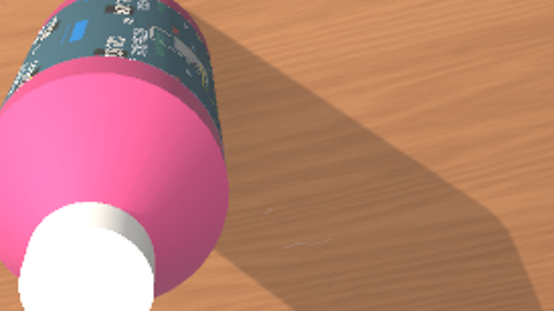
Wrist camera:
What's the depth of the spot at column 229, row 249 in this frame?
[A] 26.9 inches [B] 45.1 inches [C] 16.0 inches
C

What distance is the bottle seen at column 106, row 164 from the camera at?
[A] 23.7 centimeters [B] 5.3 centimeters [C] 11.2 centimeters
A

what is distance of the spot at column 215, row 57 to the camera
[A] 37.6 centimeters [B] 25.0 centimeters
A

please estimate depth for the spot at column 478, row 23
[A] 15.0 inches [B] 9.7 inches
A

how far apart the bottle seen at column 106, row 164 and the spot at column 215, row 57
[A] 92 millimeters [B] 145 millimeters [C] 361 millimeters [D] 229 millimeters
B

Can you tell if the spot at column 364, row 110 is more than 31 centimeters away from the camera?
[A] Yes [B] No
A

